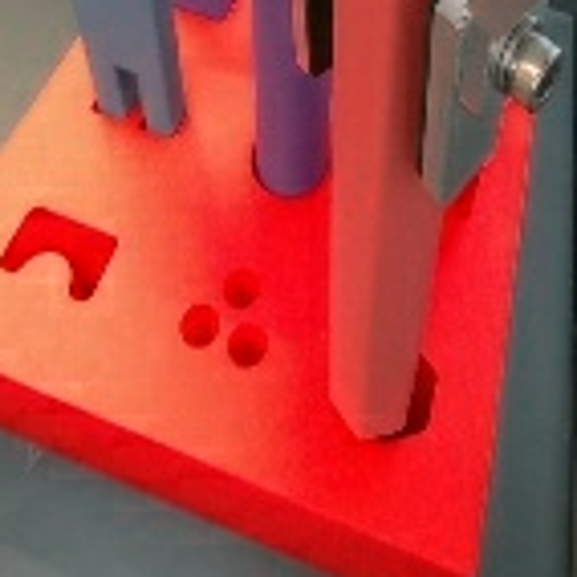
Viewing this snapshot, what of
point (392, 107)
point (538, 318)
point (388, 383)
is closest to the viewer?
point (392, 107)

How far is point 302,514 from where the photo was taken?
23.3 centimetres

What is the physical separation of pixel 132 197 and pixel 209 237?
3.8 centimetres

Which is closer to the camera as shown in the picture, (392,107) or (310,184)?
(392,107)

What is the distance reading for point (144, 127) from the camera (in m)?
0.30

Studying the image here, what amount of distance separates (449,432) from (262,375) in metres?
0.07

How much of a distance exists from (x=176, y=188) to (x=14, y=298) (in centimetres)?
7.2

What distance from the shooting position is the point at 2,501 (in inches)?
11.07

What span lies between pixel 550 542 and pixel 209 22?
25.3cm

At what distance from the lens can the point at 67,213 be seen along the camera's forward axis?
0.28 meters

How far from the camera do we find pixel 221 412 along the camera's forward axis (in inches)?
9.50

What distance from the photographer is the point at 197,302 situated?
26.2 cm

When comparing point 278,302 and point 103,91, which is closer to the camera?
point 278,302

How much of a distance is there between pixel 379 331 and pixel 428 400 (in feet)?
0.24

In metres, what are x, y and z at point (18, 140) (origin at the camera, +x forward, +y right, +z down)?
(0.299, -0.122, -0.051)

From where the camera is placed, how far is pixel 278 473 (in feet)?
0.76

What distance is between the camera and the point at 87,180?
28.9 centimetres

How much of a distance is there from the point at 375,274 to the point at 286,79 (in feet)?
0.31

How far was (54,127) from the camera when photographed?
0.989ft

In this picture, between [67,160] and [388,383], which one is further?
[67,160]

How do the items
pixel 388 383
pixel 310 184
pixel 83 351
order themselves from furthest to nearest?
pixel 310 184, pixel 83 351, pixel 388 383

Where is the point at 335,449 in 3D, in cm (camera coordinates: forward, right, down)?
(23.5, 1.7, 4.4)

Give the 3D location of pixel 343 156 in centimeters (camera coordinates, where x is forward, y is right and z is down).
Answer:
(16.0, 1.4, -2.5)
